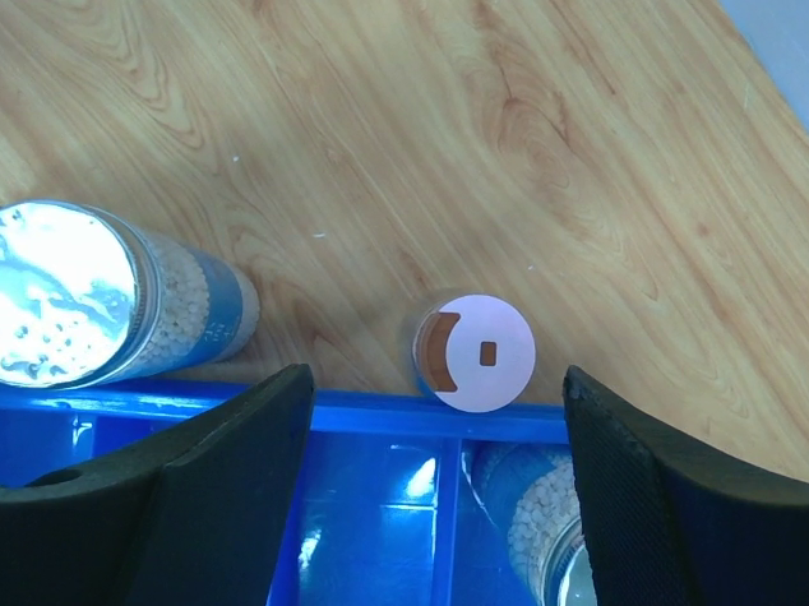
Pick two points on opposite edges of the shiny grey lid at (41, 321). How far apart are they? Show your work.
Physical size ≈ 5.4 cm
Endpoints: (14, 206), (56, 385)
Size in the image = √((56 - 14)² + (385 - 206)²) = 184 px
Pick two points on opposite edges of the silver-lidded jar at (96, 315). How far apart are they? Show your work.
Physical size ≈ 5.3 cm
Endpoints: (96, 209), (96, 383)
Size in the image = 383 - 209 = 174 px
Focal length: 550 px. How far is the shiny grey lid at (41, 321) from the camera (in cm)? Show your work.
Distance from the camera = focal length × physical size / size in the image = 550 × 5.4 / 184 = 16.1 cm
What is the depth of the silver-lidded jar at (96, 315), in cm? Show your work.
Distance from the camera = focal length × physical size / size in the image = 550 × 5.3 / 174 = 16.8 cm
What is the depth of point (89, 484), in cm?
6.8
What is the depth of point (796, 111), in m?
0.351
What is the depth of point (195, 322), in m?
0.215
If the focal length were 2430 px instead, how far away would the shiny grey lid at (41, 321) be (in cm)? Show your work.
Distance from the camera = focal length × physical size / size in the image = 2430 × 5.4 / 184 = 71.3 cm
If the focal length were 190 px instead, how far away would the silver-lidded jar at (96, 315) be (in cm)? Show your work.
Distance from the camera = focal length × physical size / size in the image = 190 × 5.3 / 174 = 5.8 cm
